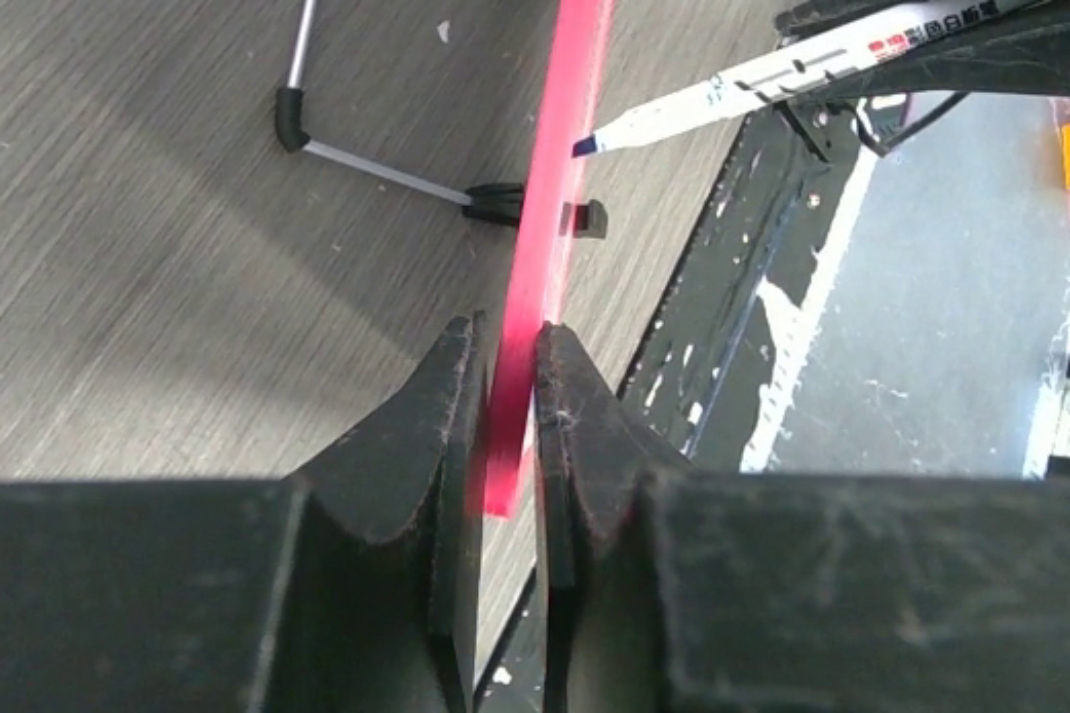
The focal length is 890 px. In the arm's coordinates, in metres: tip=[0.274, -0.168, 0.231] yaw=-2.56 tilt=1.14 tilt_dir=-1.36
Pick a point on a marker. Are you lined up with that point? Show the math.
Marker: at (908, 25)
Where the gripper would land if lowered vertically: (137, 347)
Offset right in the picture ≈ 0.082 m
Offset up in the picture ≈ 0.065 m
Picture right, in the arm's axes = (cos(yaw), sin(yaw)) = (cos(-2.56), sin(-2.56)) = (-0.836, -0.549)
Picture up, in the arm's axes = (-sin(yaw), cos(yaw)) = (0.549, -0.836)
Move = offset right * picture right + offset up * picture up = 0.082 * (-0.836, -0.549) + 0.065 * (0.549, -0.836) = (-0.033, -0.099) m
Goal = tip + move = (0.274, -0.168) + (-0.033, -0.099) = (0.241, -0.267) m
Distance to move = sqrt((-0.033)^2 + (-0.099)^2) = 0.104 m
Lined up (within 0.02 m)? 0.104 >= 0.02, so no
